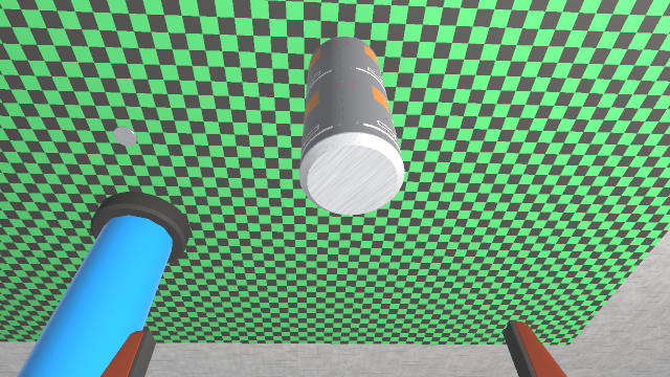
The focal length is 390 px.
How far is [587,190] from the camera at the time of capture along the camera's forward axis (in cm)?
37.8

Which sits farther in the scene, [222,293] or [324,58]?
[222,293]

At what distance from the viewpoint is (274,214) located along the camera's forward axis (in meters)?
0.39

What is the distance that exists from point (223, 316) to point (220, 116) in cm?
30.5

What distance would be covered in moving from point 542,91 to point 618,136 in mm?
92

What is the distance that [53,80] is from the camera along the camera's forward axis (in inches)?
11.69

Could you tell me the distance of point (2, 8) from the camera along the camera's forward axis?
263 mm

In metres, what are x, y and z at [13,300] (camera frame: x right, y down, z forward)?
(-0.400, 0.138, 0.483)

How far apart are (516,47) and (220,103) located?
230 millimetres

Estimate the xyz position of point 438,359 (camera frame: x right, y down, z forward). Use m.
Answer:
(0.666, 1.105, 2.510)

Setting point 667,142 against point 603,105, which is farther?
point 667,142

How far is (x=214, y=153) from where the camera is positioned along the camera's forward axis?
34.3 centimetres

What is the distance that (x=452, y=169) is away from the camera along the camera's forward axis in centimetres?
35.9

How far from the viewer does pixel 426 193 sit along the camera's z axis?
14.87 inches

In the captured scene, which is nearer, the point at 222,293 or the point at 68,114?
the point at 68,114

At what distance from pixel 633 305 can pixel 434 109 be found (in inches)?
98.06

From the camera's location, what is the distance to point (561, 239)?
425 mm
